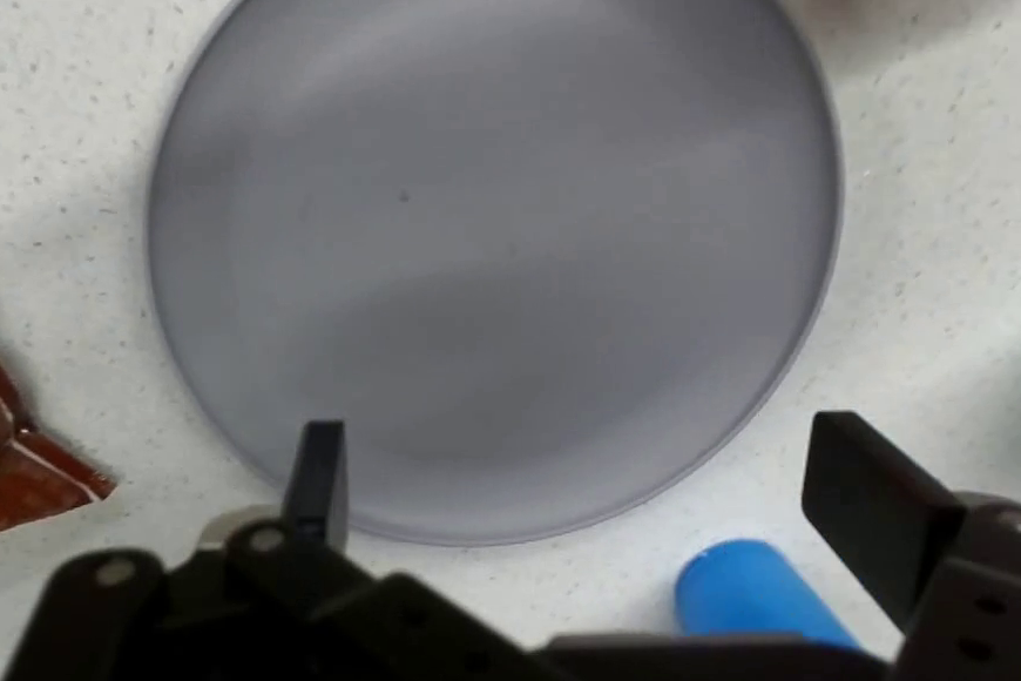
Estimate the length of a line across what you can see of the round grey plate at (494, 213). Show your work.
Actual size ≈ 26.3 cm
Edges: (149, 242), (834, 242)
Size in pixels = 834 - 149 = 685 px
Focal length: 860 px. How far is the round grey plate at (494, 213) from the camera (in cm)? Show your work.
Depth = focal length × actual size / size in pixels = 860 × 26.3 / 685 = 33.0 cm
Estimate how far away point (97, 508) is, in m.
0.382
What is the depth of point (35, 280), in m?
0.332
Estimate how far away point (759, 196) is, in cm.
33.1
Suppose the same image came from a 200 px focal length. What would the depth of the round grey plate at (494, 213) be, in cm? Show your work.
Depth = focal length × actual size / size in pixels = 200 × 26.3 / 685 = 7.7 cm
